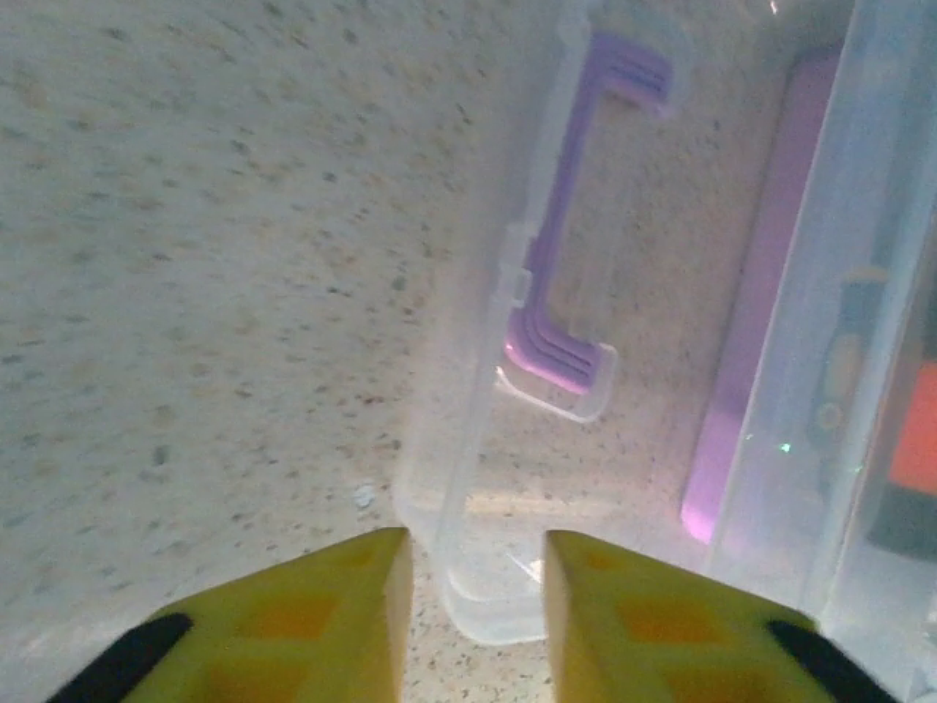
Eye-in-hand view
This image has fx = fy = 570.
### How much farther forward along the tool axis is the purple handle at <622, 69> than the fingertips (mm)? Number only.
176

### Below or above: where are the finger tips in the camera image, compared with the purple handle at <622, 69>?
below

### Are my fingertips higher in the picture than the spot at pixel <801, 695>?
yes

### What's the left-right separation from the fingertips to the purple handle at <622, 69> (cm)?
5 to the right

